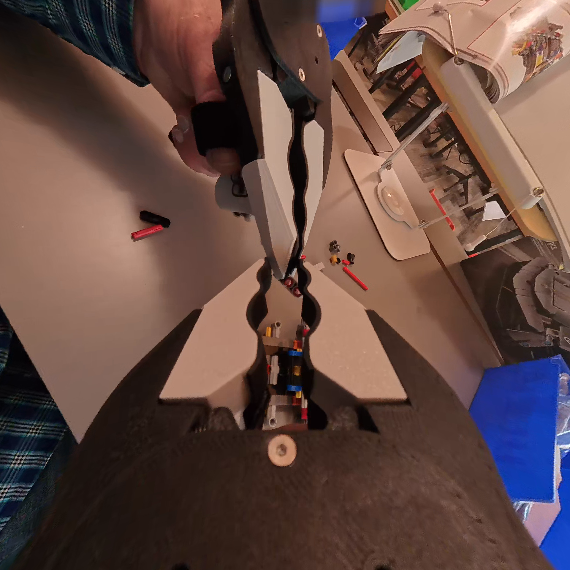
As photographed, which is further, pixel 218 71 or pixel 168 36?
pixel 168 36

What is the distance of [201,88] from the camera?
13.0 centimetres

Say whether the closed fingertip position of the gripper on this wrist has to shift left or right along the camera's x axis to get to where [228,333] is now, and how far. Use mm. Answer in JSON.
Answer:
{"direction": "left", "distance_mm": 20}

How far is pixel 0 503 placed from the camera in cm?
17.2

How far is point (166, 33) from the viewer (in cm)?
14.0

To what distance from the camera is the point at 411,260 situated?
43.7cm

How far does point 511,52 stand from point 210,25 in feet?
1.16

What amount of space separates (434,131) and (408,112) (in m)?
0.84

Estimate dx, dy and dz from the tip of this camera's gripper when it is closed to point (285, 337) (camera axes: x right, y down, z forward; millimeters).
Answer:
(0, 67, 86)

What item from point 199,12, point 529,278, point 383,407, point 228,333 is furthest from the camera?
point 529,278

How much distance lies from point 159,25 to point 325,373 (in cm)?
21.1

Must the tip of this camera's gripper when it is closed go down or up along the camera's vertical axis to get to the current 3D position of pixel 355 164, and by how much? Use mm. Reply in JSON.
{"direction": "up", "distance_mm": 205}

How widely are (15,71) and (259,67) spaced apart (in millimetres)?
220

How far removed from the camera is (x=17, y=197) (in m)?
0.16

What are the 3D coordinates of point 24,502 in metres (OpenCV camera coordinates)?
(-0.197, 0.165, 0.181)

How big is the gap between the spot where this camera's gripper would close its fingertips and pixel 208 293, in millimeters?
92

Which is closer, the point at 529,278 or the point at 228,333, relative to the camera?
the point at 228,333

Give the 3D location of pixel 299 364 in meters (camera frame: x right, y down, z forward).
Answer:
(0.013, 0.069, 0.207)

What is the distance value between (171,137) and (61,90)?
0.11m

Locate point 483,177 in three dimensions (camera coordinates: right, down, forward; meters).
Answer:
(2.829, -1.538, 3.408)

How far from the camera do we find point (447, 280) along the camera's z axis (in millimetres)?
491

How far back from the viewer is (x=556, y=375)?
340 mm

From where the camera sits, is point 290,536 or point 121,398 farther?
point 121,398

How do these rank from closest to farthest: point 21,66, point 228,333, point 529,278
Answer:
point 228,333 < point 21,66 < point 529,278

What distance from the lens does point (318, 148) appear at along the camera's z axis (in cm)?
15.7

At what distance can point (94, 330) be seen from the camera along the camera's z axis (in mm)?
160

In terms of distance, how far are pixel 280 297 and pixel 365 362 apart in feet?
0.59
